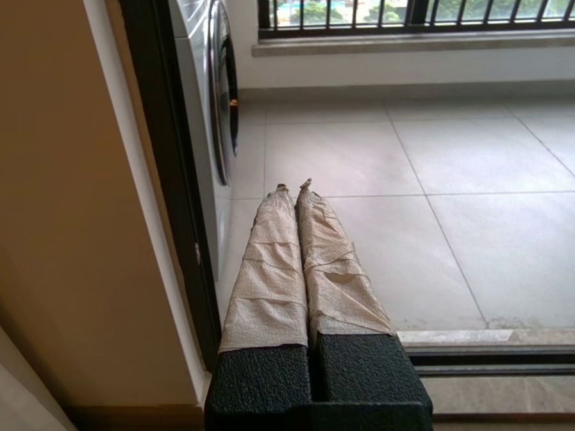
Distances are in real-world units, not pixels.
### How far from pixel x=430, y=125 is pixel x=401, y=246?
87cm

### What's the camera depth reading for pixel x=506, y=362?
104cm

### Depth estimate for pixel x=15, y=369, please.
64cm

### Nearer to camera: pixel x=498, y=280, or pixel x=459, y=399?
pixel x=459, y=399

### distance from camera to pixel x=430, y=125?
201cm

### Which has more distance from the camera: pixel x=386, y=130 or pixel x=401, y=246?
pixel x=386, y=130

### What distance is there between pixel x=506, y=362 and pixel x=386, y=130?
119cm

